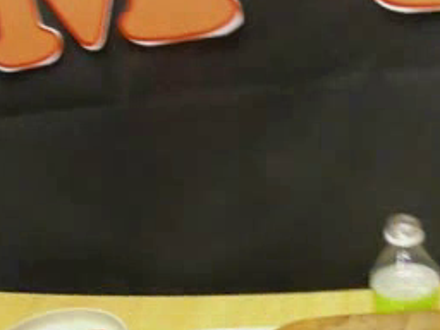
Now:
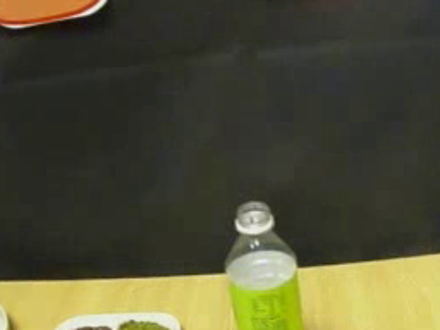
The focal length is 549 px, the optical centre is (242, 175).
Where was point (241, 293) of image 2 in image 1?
[387, 304]
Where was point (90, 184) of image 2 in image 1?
[216, 201]
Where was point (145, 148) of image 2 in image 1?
[274, 166]
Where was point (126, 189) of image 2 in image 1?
[252, 206]
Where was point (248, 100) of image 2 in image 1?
[378, 119]
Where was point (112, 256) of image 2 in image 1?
[232, 273]
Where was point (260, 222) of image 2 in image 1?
[409, 234]
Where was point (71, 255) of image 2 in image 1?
[190, 271]
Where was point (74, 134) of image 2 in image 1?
[203, 151]
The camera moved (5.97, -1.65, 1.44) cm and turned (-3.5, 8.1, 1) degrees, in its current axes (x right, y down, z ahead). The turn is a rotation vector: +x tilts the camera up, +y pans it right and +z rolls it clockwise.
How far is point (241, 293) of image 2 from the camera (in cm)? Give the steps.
Same point in image 1: (387, 304)
Lens distortion: too large to triangulate
Depth by eye ~ 42.8 cm
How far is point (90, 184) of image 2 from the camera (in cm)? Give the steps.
Same point in image 1: (216, 201)
Lens distortion: too large to triangulate
Depth by eye ~ 67.0 cm
